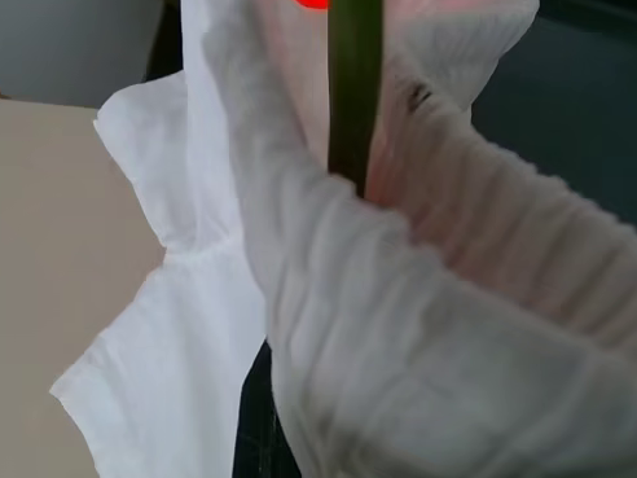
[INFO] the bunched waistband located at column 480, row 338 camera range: 9.4 centimetres
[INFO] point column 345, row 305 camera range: 10.0 centimetres
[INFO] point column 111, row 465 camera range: 29.6 centimetres
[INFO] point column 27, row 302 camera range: 36.4 centimetres
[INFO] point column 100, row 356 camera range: 31.5 centimetres
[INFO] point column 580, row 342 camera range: 9.5 centimetres
